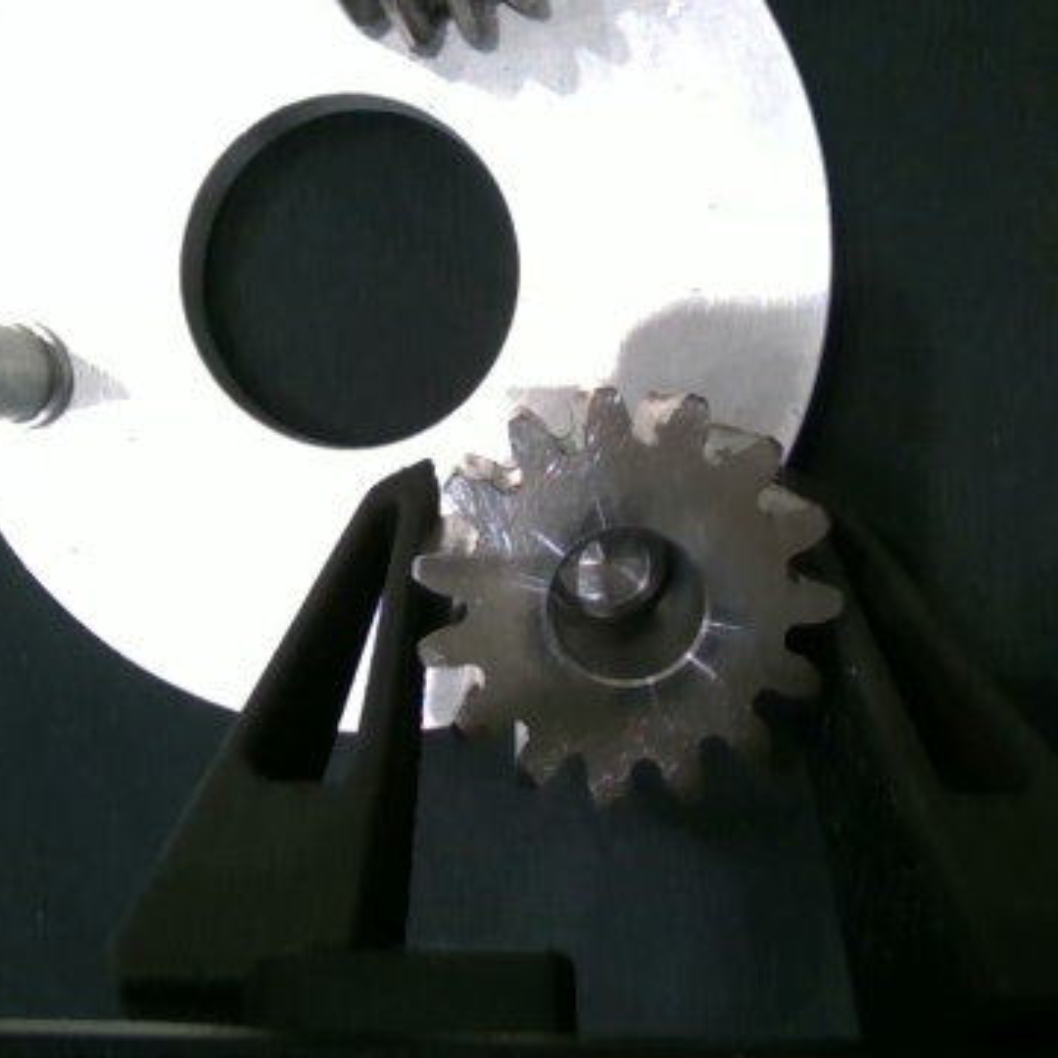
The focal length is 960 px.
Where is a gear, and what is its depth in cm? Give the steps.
Pixel: (621, 542)
Edges: (601, 389), (647, 759)
Size in pixels = √((647 - 601)² + (759 - 389)²) = 373 px
True size ≈ 3.7 cm
Depth = focal length · true size / size in pixels = 960 · 3.7 / 373 = 9.5 cm
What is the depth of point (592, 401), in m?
0.10
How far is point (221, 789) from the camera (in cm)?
7.5
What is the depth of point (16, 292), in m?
0.14
